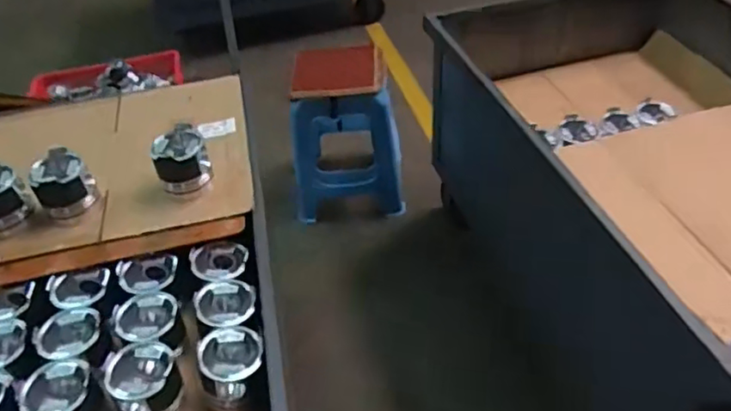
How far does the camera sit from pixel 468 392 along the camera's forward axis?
1532 mm

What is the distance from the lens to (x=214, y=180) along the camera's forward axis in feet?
3.779

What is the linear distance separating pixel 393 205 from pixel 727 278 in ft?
3.577

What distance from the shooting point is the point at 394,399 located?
1502 millimetres

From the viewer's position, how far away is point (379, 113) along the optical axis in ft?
5.821

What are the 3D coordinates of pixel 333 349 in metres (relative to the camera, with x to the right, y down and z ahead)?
(-0.079, 0.355, 1.499)

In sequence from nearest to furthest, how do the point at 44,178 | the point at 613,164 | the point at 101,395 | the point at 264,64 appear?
the point at 101,395 → the point at 44,178 → the point at 613,164 → the point at 264,64

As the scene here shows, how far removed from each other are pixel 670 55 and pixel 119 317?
1537 mm

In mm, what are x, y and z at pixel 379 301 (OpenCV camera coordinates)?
(37, 247, 1568)

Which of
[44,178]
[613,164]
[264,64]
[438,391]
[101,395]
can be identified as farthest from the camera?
[264,64]

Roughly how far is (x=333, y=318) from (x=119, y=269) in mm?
614

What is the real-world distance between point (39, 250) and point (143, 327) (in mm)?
264

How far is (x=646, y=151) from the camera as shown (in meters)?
1.295

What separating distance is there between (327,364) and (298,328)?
0.368 feet

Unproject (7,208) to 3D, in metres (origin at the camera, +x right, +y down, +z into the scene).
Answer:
(-0.630, 0.005, 1.071)

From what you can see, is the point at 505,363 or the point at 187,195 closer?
the point at 187,195

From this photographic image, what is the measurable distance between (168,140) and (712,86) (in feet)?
4.539

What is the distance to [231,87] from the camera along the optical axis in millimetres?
1407

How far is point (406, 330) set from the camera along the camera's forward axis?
1564mm

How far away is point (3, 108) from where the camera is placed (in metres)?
1.396

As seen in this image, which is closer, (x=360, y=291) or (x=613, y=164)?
(x=613, y=164)

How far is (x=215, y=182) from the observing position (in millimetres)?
1148

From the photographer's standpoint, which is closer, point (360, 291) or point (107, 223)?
point (107, 223)
